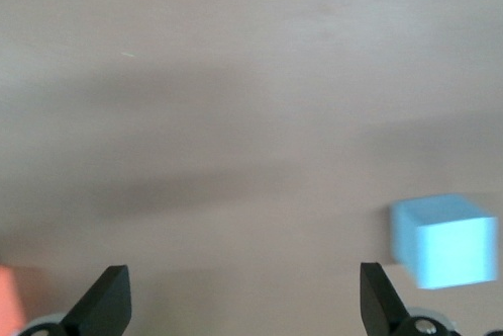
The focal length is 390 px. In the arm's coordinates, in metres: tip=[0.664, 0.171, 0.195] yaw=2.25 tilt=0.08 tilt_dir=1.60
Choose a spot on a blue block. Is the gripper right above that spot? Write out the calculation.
Blue block: pixel (444, 238)
Where the gripper would land: (243, 159)
Error right in the image ≈ 0.166 m
Error up in the image ≈ -0.061 m
Image right, in the arm's axes = (cos(yaw), sin(yaw)) = (cos(2.25), sin(2.25)) = (-0.628, 0.778)
Image up, in the arm's axes = (-sin(yaw), cos(yaw)) = (-0.778, -0.628)
Move = error right · image right + error up · image up = 0.166 · (-0.628, 0.778) + (-0.061) · (-0.778, -0.628) = (-0.057, 0.167) m
Goal = tip + move = (0.664, 0.171) + (-0.057, 0.167) = (0.607, 0.338) m
Distance to move = √((-0.057)² + 0.167²) = 0.176 m
Lined up (within 0.02 m)? 0.176 ≥ 0.02, so no
